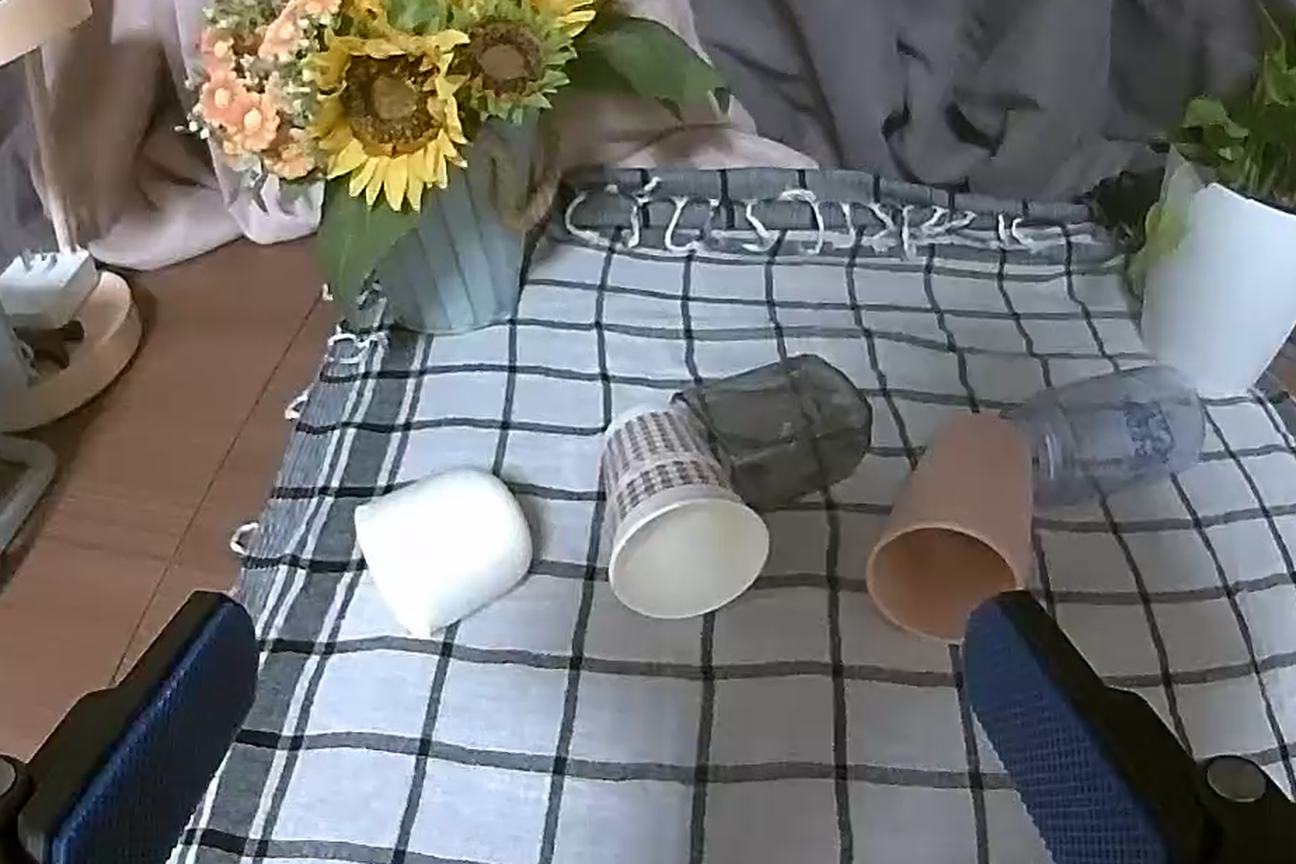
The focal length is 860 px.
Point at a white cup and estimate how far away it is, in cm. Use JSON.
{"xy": [445, 543], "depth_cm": 37.1}
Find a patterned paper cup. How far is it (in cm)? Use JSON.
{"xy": [686, 537], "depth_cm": 37.2}
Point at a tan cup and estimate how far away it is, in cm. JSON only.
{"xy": [982, 530], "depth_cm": 33.8}
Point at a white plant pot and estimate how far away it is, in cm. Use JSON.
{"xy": [1223, 296], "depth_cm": 46.4}
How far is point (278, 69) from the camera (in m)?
0.394
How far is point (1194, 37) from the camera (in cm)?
52.4
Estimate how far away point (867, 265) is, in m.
0.638
